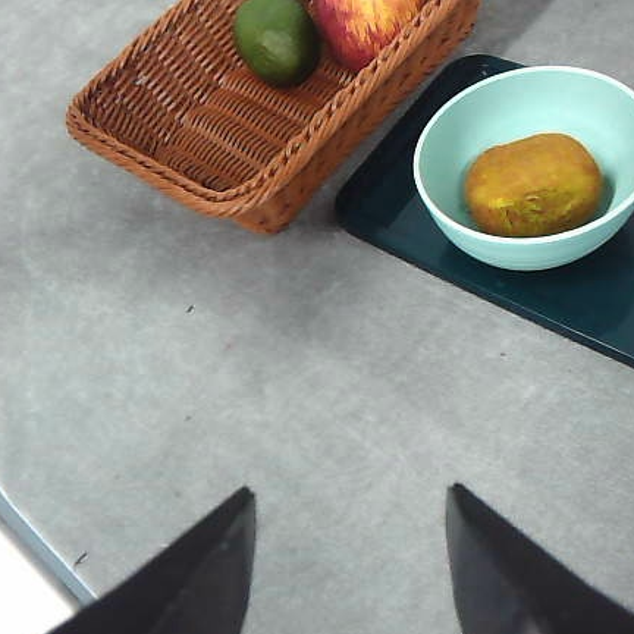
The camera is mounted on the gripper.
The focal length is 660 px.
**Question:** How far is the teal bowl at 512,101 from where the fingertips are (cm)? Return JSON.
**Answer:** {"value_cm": 31.8}

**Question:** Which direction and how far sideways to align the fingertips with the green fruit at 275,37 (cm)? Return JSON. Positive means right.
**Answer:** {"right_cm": -4.9}

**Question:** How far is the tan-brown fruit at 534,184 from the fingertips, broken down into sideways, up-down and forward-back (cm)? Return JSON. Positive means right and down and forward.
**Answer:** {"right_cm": 9.6, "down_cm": -2.8, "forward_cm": 24.3}

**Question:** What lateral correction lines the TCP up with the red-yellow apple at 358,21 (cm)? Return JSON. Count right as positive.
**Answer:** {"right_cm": 0.7}

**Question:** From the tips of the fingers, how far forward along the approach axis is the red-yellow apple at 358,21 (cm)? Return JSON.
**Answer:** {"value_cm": 36.4}

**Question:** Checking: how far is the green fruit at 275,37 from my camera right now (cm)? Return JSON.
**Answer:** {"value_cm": 45.1}

